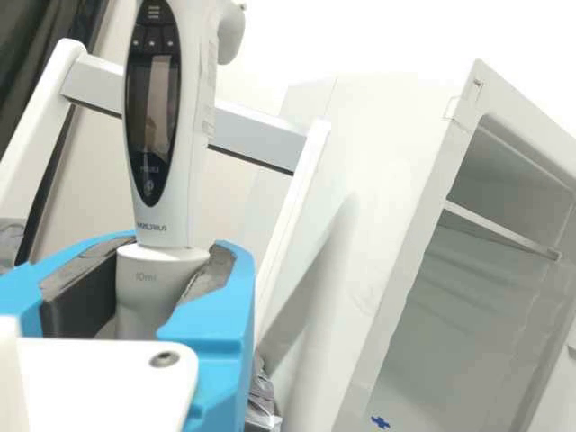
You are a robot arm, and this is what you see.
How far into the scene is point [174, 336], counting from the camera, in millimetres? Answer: Point [174, 336] sits about 77 millimetres away.
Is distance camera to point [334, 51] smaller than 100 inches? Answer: yes
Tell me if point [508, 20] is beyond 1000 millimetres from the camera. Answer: no
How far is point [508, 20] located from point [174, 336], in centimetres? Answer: My estimate is 83.9 centimetres.
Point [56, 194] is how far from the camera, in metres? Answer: 1.159 metres or so.
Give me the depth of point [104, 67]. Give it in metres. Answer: That's 0.401 metres.
